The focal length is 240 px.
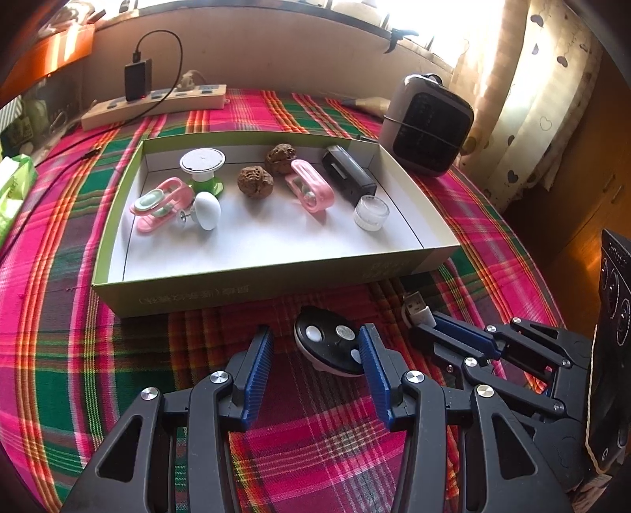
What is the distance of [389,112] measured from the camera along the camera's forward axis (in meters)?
0.25

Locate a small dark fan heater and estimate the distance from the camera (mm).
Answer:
(426, 126), 243 mm

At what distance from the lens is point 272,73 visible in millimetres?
387

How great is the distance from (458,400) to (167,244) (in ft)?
0.58

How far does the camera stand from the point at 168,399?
6.6 cm

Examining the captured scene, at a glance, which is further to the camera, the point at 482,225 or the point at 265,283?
the point at 482,225

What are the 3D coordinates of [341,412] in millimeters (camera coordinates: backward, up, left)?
(-112, -76, -14)

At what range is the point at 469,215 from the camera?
28.7 centimetres

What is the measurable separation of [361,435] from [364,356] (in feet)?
0.16

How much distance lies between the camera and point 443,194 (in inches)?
11.68

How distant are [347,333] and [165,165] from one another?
0.20 m

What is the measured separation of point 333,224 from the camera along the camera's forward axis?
0.19 meters

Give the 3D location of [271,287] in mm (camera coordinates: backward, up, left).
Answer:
(-126, -10, 23)

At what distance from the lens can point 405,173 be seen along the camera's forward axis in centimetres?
21.0

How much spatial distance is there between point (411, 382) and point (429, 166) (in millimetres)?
304

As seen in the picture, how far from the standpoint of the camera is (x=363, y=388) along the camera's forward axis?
4.82 inches

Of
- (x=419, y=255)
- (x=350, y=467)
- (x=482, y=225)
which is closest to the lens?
(x=350, y=467)

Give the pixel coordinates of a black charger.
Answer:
(138, 80)

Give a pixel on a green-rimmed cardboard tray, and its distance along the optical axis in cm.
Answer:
[252,292], 12.4 cm

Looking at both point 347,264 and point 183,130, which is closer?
point 347,264
